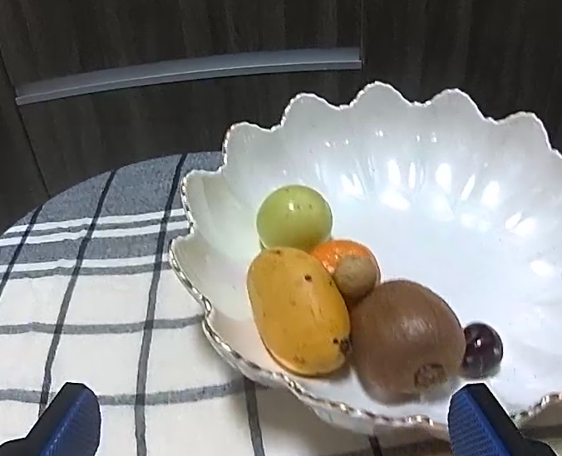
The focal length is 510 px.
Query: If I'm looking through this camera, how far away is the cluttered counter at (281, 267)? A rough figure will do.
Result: Not in the image
Query: Depth of the checked cloth at (113, 352) from the viewer? A rough figure will do.
Result: 29 cm
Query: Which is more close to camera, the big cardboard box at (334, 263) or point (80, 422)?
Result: Not visible
Query: At which pixel can you see a kiwi, and how far away, in centimetres?
Result: (406, 339), 23 cm
Query: If I'm looking through this camera, how far away is the green fruit? A rough figure will do.
Result: 31 cm
